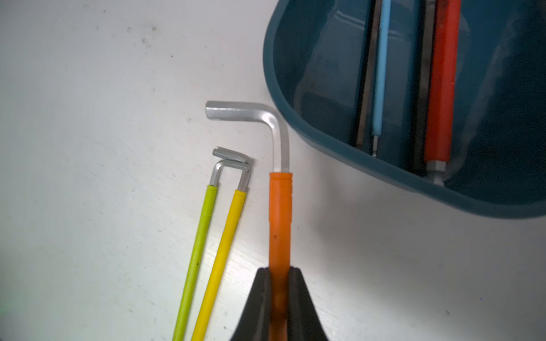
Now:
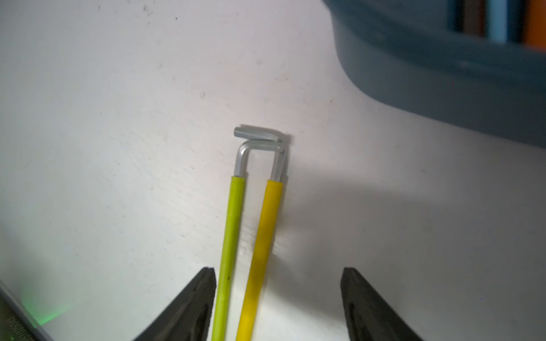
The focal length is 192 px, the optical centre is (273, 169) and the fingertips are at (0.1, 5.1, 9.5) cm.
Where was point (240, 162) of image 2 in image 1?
[215, 175]
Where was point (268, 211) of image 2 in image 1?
[233, 213]
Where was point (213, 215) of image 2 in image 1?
[189, 214]
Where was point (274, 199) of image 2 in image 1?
[239, 204]
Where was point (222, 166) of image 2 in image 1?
[200, 177]
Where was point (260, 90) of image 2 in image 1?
[235, 124]
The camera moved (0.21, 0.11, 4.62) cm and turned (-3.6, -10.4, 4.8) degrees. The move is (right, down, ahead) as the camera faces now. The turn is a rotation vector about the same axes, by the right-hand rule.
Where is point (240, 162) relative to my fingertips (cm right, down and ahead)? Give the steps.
Same point in image 1: (215, 175)
Lens distortion: small
Without the rotation = (215, 175) rotated by (3.6, 10.4, -4.8) degrees = (252, 166)
Disparity in x = 252 - 240 = 12 px
Pixels from centre = 252 - 273 = -21 px
Depth = (focal length * move right - pixels from centre * move ahead) / disparity = (192 * 0.21 - (-21) * 4.62) / 12 = (40.32 - (-97.02)) / 12 = 137.34 / 12 = 11.4 cm
Right of the camera = (x - centre x) * depth / focal length = (240 - 273) * 11.4 / 192 = -2.0 cm
Down from the camera = (y - centre y) * depth / focal length = (162 - 169) * 11.4 / 192 = -0.4 cm
Offset = (right, down, depth) - fingertips = (-2.0, -0.4, 11.4) - (0.1, 5.1, 9.5) = (-2.1, -5.5, 1.9) cm
Would the fingertips close on that exact spot? no
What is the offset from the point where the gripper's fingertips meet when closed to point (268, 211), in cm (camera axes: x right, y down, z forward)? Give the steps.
Same point in image 1: (233, 213)
Lens distortion: small, but non-square pixels can throw off triangulation
Estimated depth ≈ 11.4 cm
Right of the camera ≈ -0.3 cm
Down from the camera ≈ 2.3 cm
Offset = (right, down, depth) - fingertips = (-0.3, 2.3, 11.4) - (0.1, 5.1, 9.5) = (-0.4, -2.8, 1.9) cm
Would the fingertips close on that exact spot? no
